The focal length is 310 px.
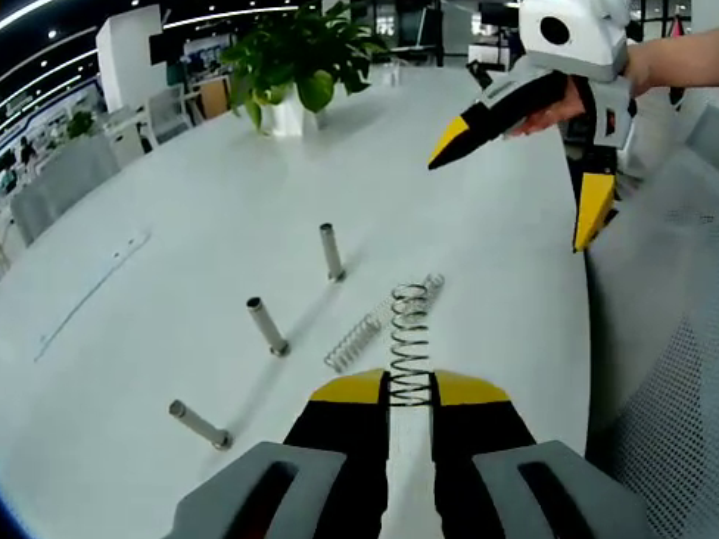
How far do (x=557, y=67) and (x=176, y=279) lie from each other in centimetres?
43.7

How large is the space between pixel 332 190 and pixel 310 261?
152 mm

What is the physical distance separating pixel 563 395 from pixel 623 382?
0.06m

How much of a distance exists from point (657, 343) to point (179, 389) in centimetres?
38.8

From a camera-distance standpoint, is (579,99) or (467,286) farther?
(467,286)

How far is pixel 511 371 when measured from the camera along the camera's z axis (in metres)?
0.20

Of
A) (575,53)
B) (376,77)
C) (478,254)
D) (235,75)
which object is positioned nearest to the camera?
(575,53)

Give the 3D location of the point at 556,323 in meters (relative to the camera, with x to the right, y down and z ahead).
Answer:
(0.161, 0.049, 0.221)

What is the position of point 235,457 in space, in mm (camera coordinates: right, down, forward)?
(-92, 134, 180)

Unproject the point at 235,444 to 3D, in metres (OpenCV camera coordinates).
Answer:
(-0.093, 0.127, 0.188)

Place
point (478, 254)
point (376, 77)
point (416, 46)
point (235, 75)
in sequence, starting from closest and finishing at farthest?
point (478, 254), point (235, 75), point (376, 77), point (416, 46)

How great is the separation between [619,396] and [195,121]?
4.09 m

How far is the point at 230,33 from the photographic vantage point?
4.41 meters

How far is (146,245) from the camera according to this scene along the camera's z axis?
1.324 feet

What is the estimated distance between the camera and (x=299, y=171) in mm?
503

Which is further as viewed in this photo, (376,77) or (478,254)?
(376,77)

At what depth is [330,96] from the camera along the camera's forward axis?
0.55m

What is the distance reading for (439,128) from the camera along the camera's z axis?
23.50 inches

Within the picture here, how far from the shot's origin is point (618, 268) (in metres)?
0.22

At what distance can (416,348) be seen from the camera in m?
0.23

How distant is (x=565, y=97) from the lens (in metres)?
0.18

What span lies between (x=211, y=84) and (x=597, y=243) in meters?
4.89

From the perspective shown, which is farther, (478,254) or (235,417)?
(478,254)
